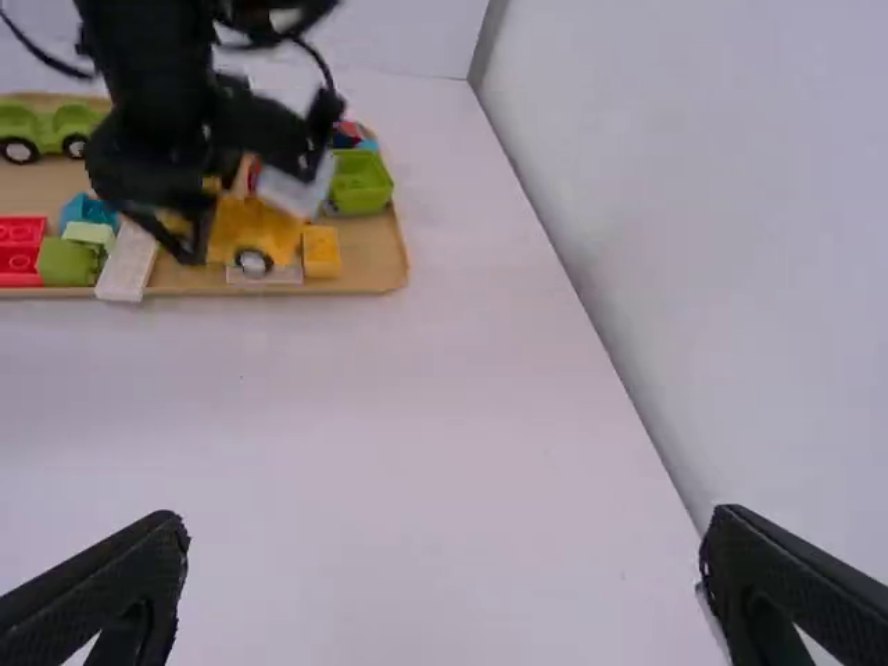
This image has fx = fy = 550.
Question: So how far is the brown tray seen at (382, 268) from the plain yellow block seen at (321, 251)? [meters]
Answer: Around 0.065 m, point to point.

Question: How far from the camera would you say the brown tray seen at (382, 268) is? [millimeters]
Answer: Maybe 535 mm.

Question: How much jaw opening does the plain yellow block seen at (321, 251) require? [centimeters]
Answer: 3.5 cm wide.

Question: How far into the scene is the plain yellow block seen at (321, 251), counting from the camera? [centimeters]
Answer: Estimated at 49.7 cm.

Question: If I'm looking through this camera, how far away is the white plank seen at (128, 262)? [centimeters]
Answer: It's 44.3 cm away.

